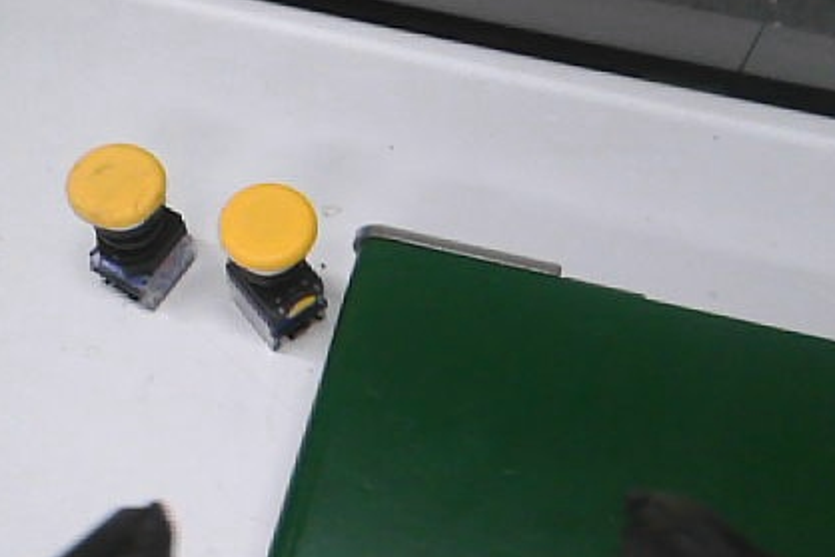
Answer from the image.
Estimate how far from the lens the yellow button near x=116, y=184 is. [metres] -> 0.379 m.
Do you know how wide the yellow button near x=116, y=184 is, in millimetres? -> 37 mm.
